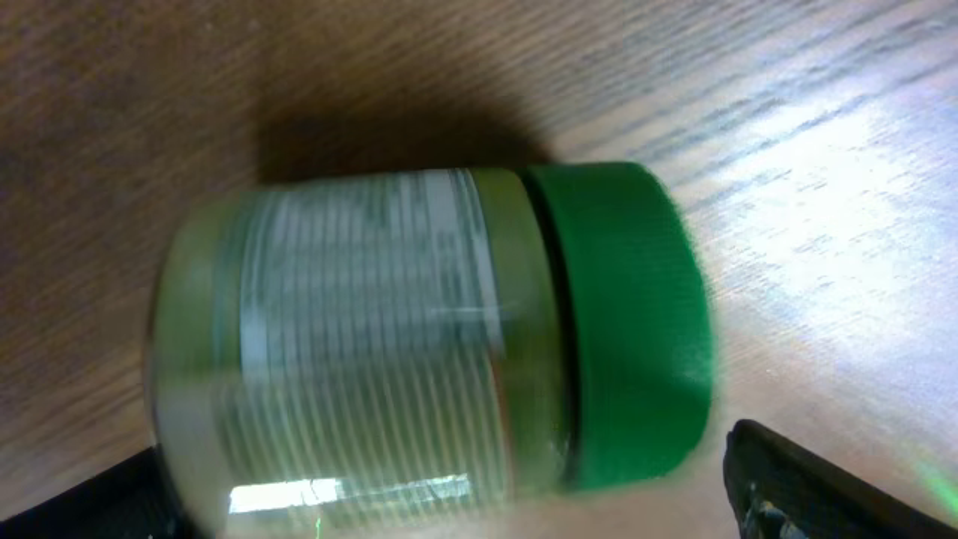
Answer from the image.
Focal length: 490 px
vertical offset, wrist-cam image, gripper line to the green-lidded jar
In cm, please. up: 3.0
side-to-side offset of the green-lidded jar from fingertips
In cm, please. left: 0.6
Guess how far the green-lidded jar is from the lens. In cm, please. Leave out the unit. 6.9
